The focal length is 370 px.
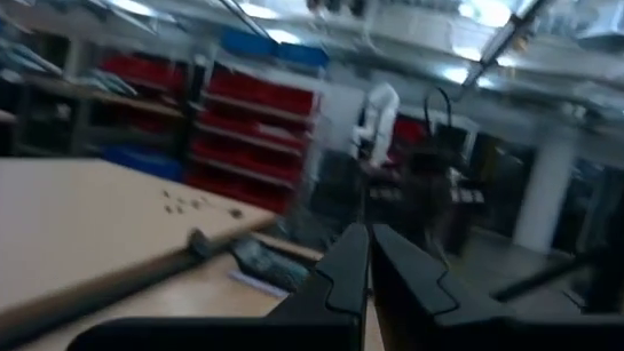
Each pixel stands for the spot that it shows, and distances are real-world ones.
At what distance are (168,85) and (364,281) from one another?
4301 millimetres

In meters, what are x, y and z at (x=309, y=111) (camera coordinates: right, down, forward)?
(-0.015, -0.591, 3.443)

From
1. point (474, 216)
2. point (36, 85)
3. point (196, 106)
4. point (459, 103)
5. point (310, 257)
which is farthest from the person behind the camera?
point (459, 103)

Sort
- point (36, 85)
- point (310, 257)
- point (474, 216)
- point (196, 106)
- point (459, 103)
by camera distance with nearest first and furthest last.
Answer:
point (474, 216) → point (310, 257) → point (36, 85) → point (196, 106) → point (459, 103)

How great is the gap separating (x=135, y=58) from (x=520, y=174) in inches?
181.25

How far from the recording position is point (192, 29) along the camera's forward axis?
433.6 cm

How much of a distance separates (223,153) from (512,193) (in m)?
3.301

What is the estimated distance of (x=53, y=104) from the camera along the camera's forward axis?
306.5 centimetres

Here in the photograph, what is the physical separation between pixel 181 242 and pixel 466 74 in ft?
13.436

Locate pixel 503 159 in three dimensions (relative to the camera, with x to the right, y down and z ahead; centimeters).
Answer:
(228.7, -19.1, 428.1)

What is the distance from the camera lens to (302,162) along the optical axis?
347.6cm

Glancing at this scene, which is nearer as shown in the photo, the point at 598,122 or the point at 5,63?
the point at 5,63

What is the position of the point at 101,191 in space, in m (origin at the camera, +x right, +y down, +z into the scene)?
(-0.562, 0.043, 1.024)

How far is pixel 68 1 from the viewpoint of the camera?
14.527ft

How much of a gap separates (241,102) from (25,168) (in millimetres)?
2560

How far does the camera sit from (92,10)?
4469 millimetres

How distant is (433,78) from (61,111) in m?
3.610

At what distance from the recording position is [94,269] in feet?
1.928

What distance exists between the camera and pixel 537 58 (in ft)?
12.248

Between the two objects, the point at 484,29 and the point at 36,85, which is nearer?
the point at 36,85

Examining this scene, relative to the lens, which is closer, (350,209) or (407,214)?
(407,214)

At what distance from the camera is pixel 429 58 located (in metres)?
4.139

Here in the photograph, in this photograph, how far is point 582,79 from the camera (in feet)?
12.293
